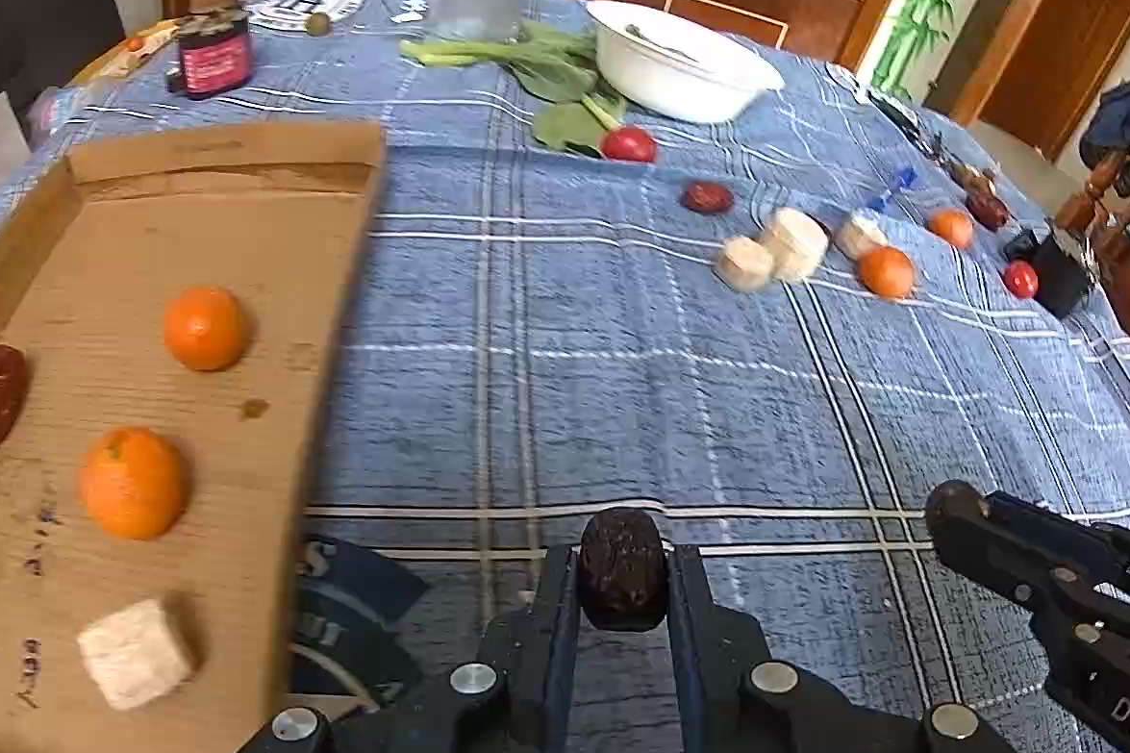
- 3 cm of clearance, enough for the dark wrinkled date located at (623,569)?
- yep
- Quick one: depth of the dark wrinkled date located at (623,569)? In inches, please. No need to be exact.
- approx. 4 in
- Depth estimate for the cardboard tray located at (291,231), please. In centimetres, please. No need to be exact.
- approx. 24 cm
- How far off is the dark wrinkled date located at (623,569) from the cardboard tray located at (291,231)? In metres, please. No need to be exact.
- approx. 0.23 m
